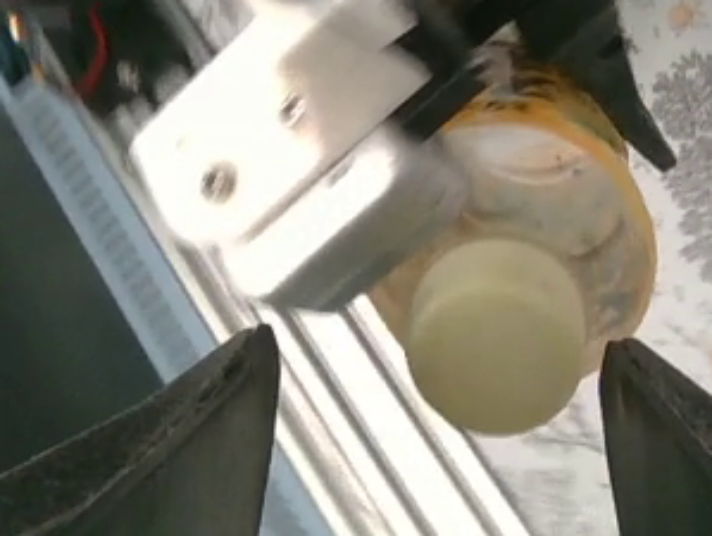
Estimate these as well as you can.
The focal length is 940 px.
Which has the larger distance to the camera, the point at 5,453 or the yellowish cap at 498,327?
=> point at 5,453
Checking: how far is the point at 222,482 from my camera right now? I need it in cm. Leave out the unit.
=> 11.7
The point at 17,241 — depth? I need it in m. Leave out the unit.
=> 0.604
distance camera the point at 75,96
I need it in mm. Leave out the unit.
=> 595
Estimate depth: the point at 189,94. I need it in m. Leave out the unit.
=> 0.172
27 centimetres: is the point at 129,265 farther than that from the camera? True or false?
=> True
